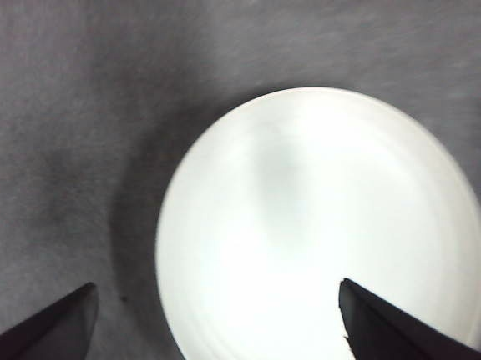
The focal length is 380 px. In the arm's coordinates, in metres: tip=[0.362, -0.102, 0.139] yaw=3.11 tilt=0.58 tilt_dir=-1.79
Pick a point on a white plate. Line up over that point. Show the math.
White plate: pixel (315, 187)
Spot straight below the gripper: (200, 286)
Error right in the image ≈ 0.076 m
Error up in the image ≈ 0.064 m
Image right, in the arm's axes = (cos(yaw), sin(yaw)) = (cos(3.11), sin(3.11)) = (-1.000, 0.032)
Image up, in the arm's axes = (-sin(yaw), cos(yaw)) = (-0.032, -1.000)
Move = error right × image right + error up × image up = 0.076 × (-1.000, 0.032) + 0.064 × (-0.032, -1.000) = (-0.078, -0.062) m
Target = tip + move = (0.362, -0.102) + (-0.078, -0.062) = (0.284, -0.164) m
Distance to move = √((-0.078)² + (-0.062)²) = 0.100 m
Already lined up (within 0.02 m)? 0.100 ≥ 0.02, so no
